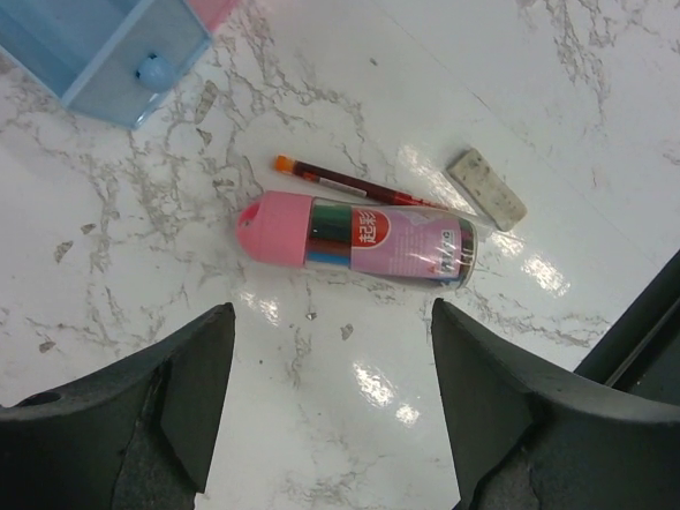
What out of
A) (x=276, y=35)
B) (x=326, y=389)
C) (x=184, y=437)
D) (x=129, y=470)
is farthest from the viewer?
(x=326, y=389)

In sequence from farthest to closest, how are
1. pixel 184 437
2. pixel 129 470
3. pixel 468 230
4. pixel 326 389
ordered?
1. pixel 326 389
2. pixel 468 230
3. pixel 184 437
4. pixel 129 470

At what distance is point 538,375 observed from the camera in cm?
8.7

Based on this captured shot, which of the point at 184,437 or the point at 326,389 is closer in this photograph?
the point at 184,437

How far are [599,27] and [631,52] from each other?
0.027 meters

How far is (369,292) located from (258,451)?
5.07 inches

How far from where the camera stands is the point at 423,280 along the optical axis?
259 mm

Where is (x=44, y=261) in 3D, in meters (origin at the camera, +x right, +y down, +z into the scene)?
(-0.183, 0.004, 0.275)

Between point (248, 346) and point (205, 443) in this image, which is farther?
point (248, 346)

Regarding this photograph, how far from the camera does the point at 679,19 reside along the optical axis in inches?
11.46

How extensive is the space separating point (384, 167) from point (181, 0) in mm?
143

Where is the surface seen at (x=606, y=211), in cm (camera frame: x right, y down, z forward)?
(17.8, -2.9, 30.0)

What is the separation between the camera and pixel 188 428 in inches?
4.05

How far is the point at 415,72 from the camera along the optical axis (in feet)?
0.924

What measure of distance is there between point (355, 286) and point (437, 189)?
81mm

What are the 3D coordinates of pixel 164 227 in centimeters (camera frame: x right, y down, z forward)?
(-10.9, -1.7, 27.9)

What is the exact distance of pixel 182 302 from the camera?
284mm

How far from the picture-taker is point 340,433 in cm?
30.0

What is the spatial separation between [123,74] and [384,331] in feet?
0.681

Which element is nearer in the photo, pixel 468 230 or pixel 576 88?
pixel 468 230

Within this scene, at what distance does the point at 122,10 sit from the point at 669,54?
0.343 metres

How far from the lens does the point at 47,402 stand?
0.236 ft

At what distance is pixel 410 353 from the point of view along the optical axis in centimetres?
29.8
